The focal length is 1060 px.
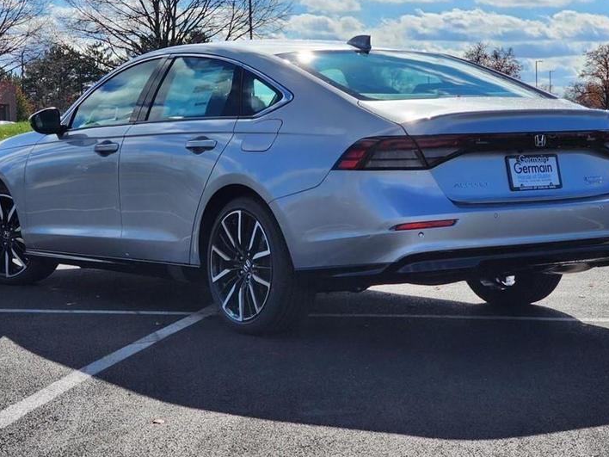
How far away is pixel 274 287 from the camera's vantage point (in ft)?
18.2

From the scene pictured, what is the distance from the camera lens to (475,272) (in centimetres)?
517

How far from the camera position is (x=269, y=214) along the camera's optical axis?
5597mm

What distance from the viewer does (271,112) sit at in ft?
18.8

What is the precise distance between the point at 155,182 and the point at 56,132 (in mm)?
1403

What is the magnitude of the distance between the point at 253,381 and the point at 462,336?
1.50 m

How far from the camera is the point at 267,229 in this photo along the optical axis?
5.56 metres

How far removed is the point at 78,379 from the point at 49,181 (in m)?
2.68

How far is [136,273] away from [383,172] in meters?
2.20

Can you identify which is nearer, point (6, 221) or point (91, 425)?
point (91, 425)

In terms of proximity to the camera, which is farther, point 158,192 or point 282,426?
point 158,192

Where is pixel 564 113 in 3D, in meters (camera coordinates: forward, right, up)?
(5.42, 1.33, 0.59)

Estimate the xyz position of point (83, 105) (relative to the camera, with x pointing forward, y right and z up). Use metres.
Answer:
(7.36, -1.55, 0.86)

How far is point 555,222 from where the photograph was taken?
17.4ft

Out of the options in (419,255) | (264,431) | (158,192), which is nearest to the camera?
(264,431)

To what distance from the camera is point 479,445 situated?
3859 millimetres

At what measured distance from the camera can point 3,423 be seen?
4196 millimetres

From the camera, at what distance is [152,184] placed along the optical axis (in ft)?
20.9

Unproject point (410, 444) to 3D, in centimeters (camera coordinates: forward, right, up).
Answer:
(389, 39, -79)

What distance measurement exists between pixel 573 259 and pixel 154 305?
112 inches

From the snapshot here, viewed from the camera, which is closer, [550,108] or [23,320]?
[550,108]

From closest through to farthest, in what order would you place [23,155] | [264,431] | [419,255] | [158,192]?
[264,431] < [419,255] < [158,192] < [23,155]

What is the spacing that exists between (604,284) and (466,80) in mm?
2396
